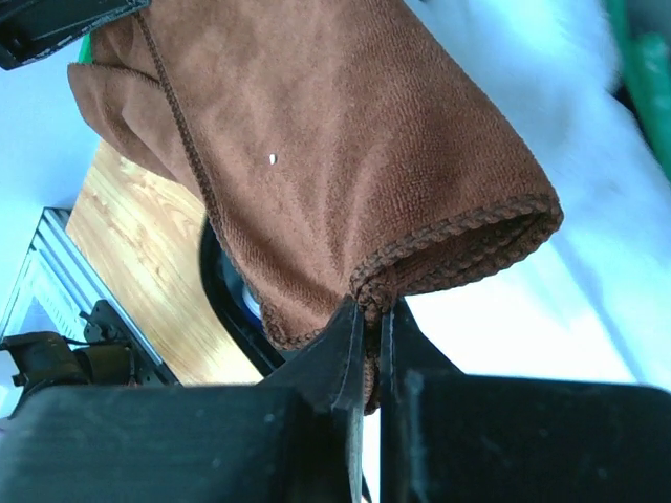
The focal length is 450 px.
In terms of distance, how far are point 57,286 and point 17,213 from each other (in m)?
0.128

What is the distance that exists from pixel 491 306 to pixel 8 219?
2.503 ft

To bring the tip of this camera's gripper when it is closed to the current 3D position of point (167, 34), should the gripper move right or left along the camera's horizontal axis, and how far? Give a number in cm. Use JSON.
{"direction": "left", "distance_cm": 9.8}

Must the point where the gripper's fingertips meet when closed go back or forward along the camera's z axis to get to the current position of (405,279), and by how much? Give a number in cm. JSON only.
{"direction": "back", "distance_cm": 2.7}

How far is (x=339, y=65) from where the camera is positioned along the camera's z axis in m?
0.159

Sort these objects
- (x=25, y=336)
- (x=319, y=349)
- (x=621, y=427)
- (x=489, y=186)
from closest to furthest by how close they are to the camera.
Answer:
(x=621, y=427) < (x=319, y=349) < (x=489, y=186) < (x=25, y=336)

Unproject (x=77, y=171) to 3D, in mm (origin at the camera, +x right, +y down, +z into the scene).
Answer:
(-412, -129, 751)

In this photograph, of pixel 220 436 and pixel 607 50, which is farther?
pixel 607 50

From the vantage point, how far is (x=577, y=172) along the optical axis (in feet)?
0.721

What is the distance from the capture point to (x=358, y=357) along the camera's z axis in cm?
9.1

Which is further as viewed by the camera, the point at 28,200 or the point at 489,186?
the point at 28,200

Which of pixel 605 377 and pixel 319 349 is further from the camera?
pixel 605 377

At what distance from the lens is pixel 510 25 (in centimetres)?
23.8

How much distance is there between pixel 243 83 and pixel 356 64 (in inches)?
2.88

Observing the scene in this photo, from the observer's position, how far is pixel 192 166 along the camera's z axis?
22.0 centimetres

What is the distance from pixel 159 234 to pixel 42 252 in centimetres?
29.0

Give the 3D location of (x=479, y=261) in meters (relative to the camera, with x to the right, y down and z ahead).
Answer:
(0.042, 0.003, 0.129)

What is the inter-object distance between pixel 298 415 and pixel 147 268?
634 mm

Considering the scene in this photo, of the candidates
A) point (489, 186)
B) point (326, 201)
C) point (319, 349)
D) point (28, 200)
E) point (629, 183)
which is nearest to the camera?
point (319, 349)

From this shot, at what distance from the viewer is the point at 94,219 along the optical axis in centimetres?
68.7

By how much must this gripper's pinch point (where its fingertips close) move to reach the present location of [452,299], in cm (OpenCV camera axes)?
(6.6, 1.2, 12.1)

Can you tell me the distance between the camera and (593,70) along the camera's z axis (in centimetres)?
21.6

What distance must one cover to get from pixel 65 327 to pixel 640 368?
2.508 ft

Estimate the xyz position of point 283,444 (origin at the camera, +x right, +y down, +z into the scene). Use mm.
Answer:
(-4, 14, 33)

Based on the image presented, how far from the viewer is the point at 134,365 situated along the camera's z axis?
61.4cm

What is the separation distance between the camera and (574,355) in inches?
9.25

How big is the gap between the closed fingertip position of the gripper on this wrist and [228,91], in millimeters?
125
